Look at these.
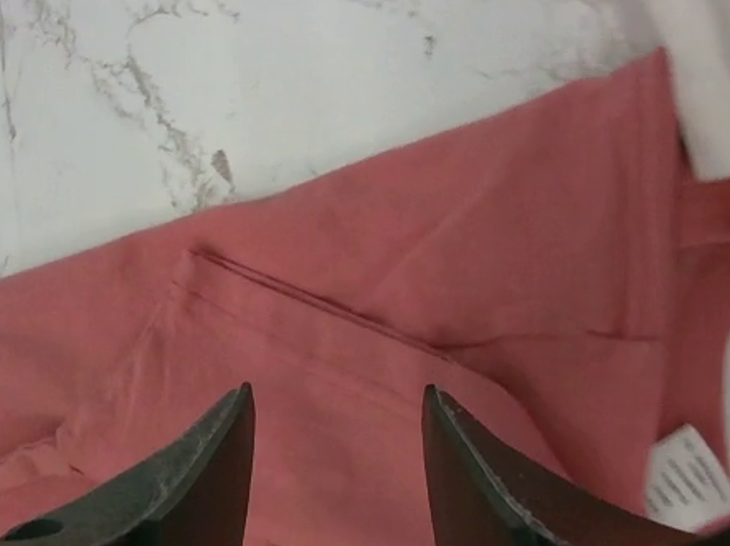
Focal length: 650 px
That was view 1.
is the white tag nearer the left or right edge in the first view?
Right.

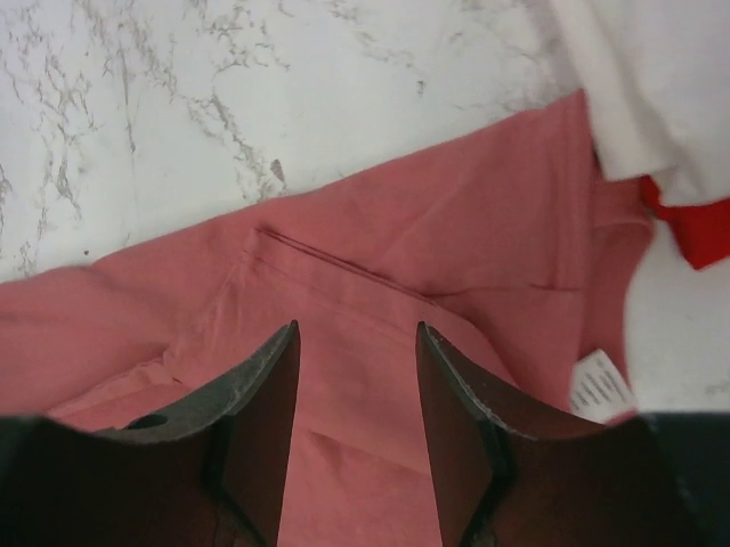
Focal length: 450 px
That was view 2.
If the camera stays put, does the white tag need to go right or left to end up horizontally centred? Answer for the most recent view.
Left.

